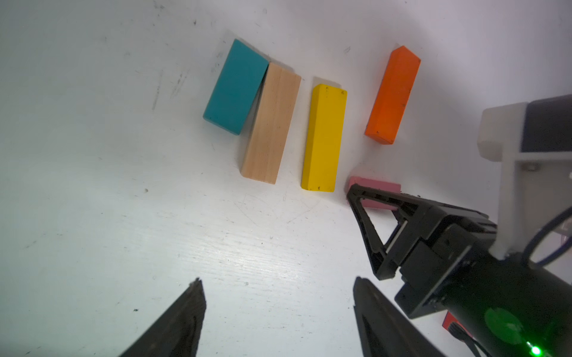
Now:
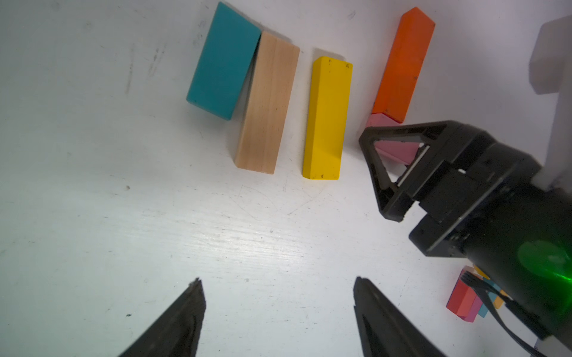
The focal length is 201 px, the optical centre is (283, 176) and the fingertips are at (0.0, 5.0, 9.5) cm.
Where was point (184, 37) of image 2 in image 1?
[203, 65]
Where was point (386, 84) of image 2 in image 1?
[377, 109]
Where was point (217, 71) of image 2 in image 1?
[230, 94]
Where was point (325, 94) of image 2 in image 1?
[323, 116]
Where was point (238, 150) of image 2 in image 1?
[244, 162]
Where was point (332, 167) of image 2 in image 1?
[328, 179]
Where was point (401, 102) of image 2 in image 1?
[391, 125]
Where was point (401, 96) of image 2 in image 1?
[391, 120]
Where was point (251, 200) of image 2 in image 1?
[254, 207]
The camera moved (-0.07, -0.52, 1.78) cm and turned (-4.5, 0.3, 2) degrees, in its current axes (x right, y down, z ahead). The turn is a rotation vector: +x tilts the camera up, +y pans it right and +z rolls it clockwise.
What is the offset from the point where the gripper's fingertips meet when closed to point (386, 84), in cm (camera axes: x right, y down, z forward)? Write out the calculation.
Same point in image 1: (377, 109)
Lens distortion: small
Without the rotation = (377, 109) rotated by (4.5, -0.3, -2) degrees = (376, 88)
Disparity in x = 376 - 386 = -10 px
Pixels from centre = 376 - 283 = 93 px
Depth = (focal length × move right - pixels from centre × move ahead) / disparity = (201 × (-0.07) - 93 × 1.78) / (-10) = (-14.07 - 165.54) / (-10) = -179.61 / (-10) = 18.0 cm
Right of the camera ≈ 9.3 cm
Down from the camera ≈ -7.7 cm
Offset = (right, down, depth) - fingertips = (9.3, -7.7, 18.0) - (0.0, 5.0, 9.5) = (9.3, -12.7, 8.5) cm
If I closed now, would that point be between the fingertips? no
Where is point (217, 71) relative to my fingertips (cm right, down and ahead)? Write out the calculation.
Same point in image 1: (230, 94)
Lens distortion: small
Without the rotation = (230, 94) rotated by (4.5, -0.3, -2) degrees = (224, 77)
Disparity in x = 224 - 217 = 7 px, too small to triangulate
Depth by eye ≈ 12.9 cm
Right of the camera ≈ -4.3 cm
Down from the camera ≈ -6.3 cm
Offset = (right, down, depth) - fingertips = (-4.3, -6.3, 12.9) - (0.0, 5.0, 9.5) = (-4.3, -11.3, 3.4) cm
If I closed now, would that point be between the fingertips? no
